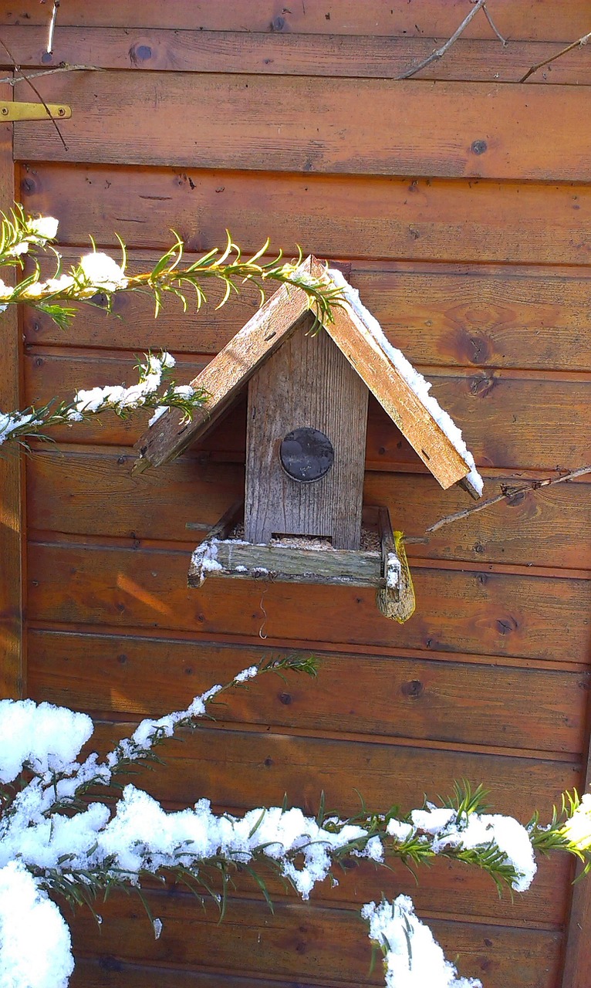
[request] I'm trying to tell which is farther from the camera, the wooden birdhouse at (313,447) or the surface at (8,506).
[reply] My answer is the surface at (8,506).
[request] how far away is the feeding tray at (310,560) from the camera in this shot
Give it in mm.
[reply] Roughly 808 millimetres from the viewpoint.
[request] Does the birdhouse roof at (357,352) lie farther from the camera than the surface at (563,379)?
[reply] no
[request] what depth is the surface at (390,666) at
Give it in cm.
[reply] About 111.0 centimetres from the camera.
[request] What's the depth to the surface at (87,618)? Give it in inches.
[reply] Somewhere near 45.0 inches.
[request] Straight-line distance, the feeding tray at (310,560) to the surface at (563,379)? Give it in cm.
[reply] The distance is about 45.1 centimetres.
